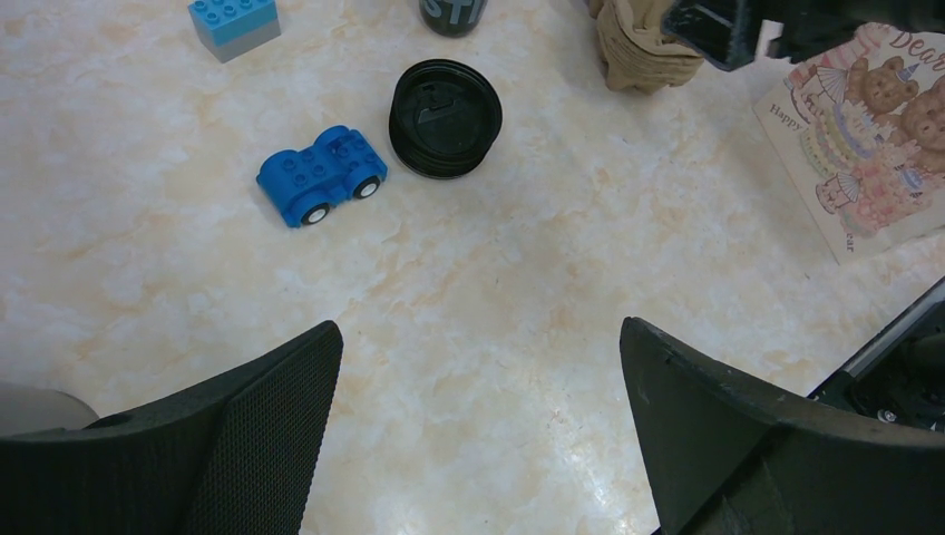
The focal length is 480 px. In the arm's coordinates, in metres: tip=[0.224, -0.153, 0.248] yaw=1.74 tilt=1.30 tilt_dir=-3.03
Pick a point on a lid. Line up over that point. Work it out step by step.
Lid: pixel (444, 125)
Spot straight below the gripper: (414, 421)
Offset right in the image: about 0.006 m
Offset up in the image: about 0.236 m
Image right, in the arm's axes = (cos(yaw), sin(yaw)) = (cos(1.74), sin(1.74)) = (-0.168, 0.986)
Image up, in the arm's axes = (-sin(yaw), cos(yaw)) = (-0.986, -0.168)
Move = offset right * image right + offset up * image up = 0.006 * (-0.168, 0.986) + 0.236 * (-0.986, -0.168) = (-0.234, -0.034) m
Goal = tip + move = (0.224, -0.153) + (-0.234, -0.034) = (-0.010, -0.187) m
Distance to move = sqrt((-0.234)^2 + (-0.034)^2) = 0.236 m
Lined up before moving (within 0.02 m)? 0.236 >= 0.02, so no
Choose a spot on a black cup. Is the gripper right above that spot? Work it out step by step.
Black cup: pixel (444, 21)
Spot straight below the gripper: (414, 421)
Offset right in the image: about 0.003 m
Offset up in the image: about 0.382 m
Image right, in the arm's axes = (cos(yaw), sin(yaw)) = (cos(1.74), sin(1.74)) = (-0.168, 0.986)
Image up, in the arm's axes = (-sin(yaw), cos(yaw)) = (-0.986, -0.168)
Move = offset right * image right + offset up * image up = 0.003 * (-0.168, 0.986) + 0.382 * (-0.986, -0.168) = (-0.377, -0.061) m
Goal = tip + move = (0.224, -0.153) + (-0.377, -0.061) = (-0.153, -0.214) m
Distance to move = sqrt((-0.377)^2 + (-0.061)^2) = 0.382 m
Lined up (within 0.02 m)? 0.382 >= 0.02, so no
